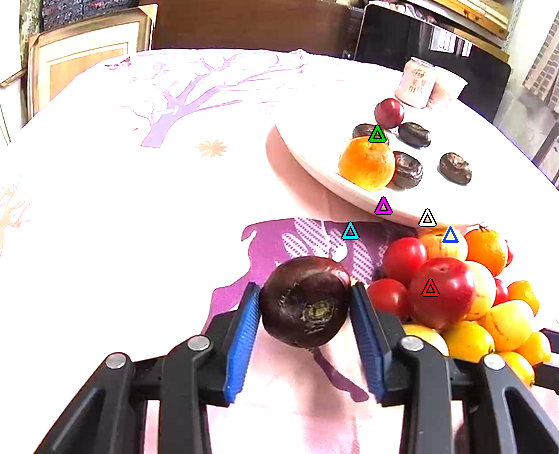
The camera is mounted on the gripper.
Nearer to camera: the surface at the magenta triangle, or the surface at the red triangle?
The surface at the red triangle.
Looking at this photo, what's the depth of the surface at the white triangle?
17.5 cm.
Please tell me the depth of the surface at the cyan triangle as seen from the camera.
21.0 cm.
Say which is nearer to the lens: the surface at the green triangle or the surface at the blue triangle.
The surface at the blue triangle.
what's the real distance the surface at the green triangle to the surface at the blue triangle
14.4 cm.
